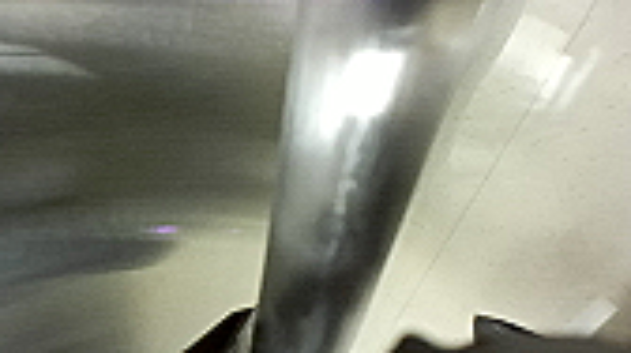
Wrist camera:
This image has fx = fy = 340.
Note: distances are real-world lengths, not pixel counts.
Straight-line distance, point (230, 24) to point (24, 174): 4 inches.
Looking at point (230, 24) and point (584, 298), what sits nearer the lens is point (230, 24).
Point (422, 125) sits 3 inches from the camera.
